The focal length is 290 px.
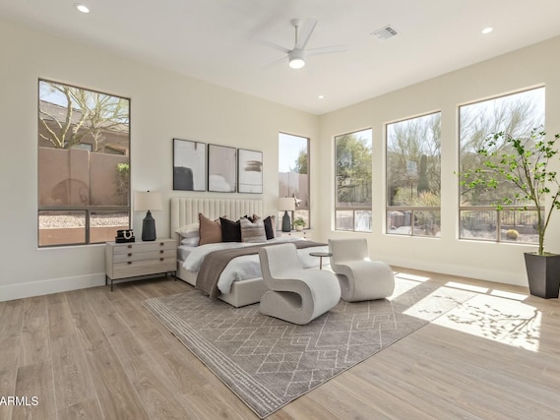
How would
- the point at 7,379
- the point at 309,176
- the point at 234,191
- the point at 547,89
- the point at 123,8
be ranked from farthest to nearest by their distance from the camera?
the point at 309,176 → the point at 234,191 → the point at 547,89 → the point at 123,8 → the point at 7,379

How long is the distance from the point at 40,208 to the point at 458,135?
6.49 metres

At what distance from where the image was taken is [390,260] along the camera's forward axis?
19.4 feet

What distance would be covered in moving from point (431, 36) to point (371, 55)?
82cm

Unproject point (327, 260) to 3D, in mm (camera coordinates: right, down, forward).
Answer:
(772, 816, 4788)

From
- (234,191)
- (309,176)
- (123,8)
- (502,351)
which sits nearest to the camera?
(502,351)

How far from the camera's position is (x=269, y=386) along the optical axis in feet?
6.29

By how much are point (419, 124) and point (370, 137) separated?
106 cm

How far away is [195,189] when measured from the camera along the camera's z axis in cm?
529

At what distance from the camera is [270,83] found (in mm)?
5436

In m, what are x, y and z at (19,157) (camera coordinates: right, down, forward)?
(-3.31, -0.66, 3.79)

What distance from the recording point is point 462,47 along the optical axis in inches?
166

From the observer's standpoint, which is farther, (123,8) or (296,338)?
(123,8)

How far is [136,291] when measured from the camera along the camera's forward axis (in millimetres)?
4103

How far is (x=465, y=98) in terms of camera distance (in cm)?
487

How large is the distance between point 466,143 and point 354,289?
11.2ft

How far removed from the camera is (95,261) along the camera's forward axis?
4.34m

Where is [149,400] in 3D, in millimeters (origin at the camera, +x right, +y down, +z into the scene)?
(-785, 1147, 1783)

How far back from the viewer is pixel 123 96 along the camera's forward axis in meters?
4.63

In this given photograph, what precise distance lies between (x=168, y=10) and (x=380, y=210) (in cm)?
492

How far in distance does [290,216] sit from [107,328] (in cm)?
459

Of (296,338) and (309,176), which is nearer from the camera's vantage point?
(296,338)

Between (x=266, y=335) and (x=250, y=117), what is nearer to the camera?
(x=266, y=335)
